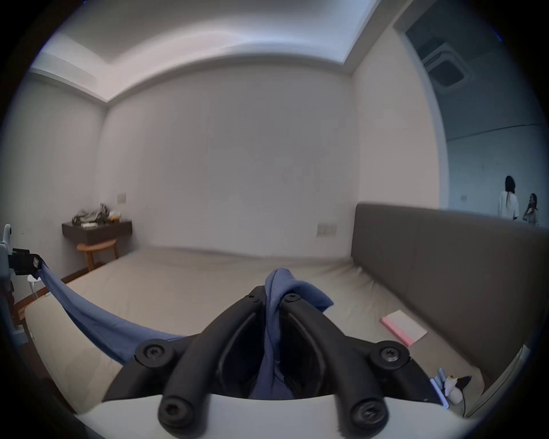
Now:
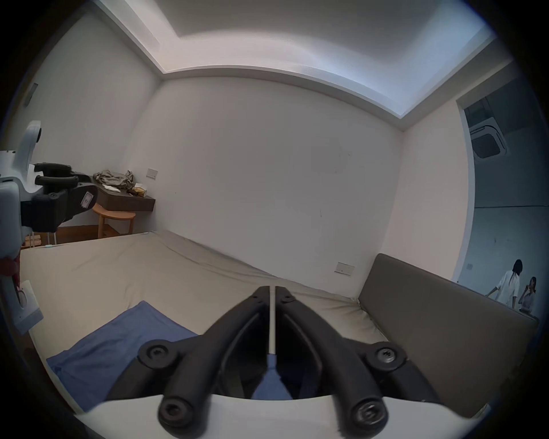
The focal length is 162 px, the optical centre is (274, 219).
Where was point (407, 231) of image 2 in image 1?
[379, 172]
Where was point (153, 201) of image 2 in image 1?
[129, 222]
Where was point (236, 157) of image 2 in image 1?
[189, 154]
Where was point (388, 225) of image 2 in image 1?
[359, 173]
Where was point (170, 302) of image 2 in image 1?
[154, 305]
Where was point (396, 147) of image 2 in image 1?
[347, 94]
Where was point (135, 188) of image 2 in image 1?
[110, 216]
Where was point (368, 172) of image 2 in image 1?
[322, 126]
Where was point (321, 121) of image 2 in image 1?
[261, 92]
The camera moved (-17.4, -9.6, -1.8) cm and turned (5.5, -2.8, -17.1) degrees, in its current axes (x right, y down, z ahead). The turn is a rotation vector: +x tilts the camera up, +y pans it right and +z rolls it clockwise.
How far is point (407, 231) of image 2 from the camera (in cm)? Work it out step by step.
In image 1: (379, 172)
Lens distortion: too large to triangulate
Depth by eye: about 101.7 cm
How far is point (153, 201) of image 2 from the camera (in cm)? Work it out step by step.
In image 1: (129, 222)
Lens distortion: too large to triangulate
Depth by eye: about 140.3 cm
